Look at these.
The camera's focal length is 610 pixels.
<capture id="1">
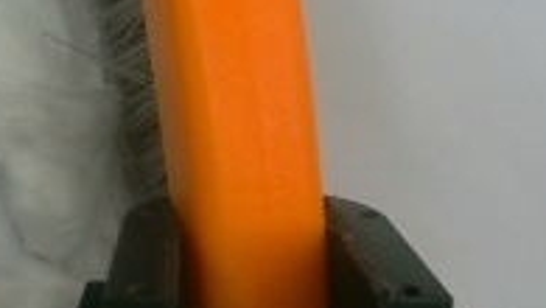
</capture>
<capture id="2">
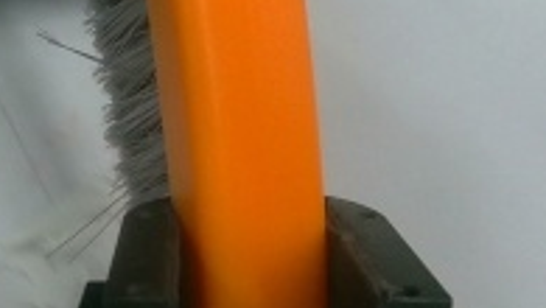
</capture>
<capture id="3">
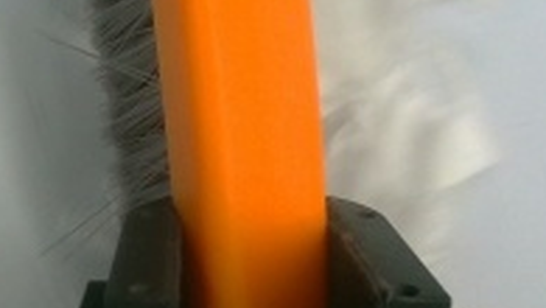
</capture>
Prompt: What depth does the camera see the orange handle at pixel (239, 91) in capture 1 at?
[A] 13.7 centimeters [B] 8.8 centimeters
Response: [B] 8.8 centimeters

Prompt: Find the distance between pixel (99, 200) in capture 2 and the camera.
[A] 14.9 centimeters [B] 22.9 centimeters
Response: [B] 22.9 centimeters

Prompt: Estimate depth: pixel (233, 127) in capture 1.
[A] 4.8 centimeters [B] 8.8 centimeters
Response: [B] 8.8 centimeters

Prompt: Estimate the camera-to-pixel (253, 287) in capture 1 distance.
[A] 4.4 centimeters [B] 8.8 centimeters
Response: [B] 8.8 centimeters

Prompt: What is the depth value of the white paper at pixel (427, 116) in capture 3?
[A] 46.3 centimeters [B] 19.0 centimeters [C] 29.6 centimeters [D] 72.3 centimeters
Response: [B] 19.0 centimeters

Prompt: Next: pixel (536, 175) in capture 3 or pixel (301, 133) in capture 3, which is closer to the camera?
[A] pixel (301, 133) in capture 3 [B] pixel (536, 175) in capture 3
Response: [A] pixel (301, 133) in capture 3

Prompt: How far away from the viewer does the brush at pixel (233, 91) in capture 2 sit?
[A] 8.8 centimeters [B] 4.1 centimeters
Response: [A] 8.8 centimeters

